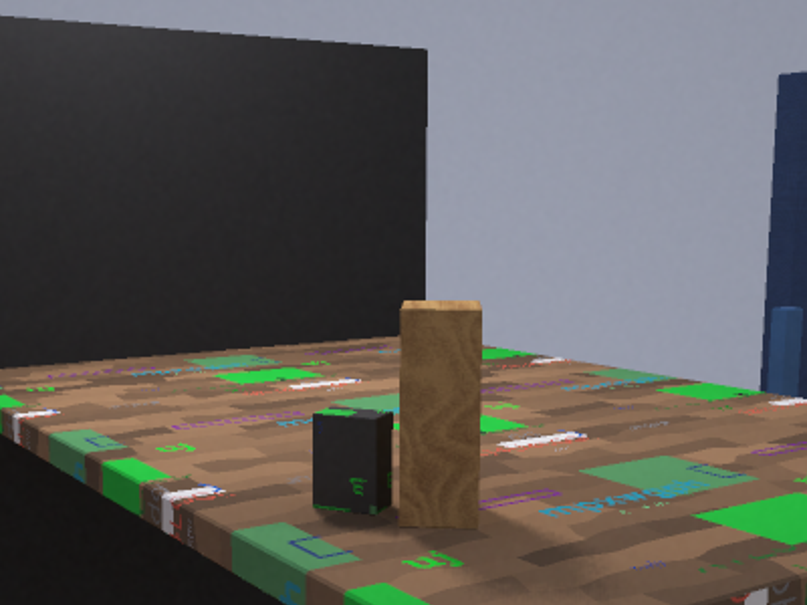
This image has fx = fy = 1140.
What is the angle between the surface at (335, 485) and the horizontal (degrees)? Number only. 90
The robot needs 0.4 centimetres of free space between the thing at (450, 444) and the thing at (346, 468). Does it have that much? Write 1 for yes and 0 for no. 1
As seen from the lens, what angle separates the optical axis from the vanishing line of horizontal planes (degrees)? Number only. 5
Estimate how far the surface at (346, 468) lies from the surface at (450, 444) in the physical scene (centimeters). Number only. 8.4
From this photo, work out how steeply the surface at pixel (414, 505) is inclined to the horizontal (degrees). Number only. 90
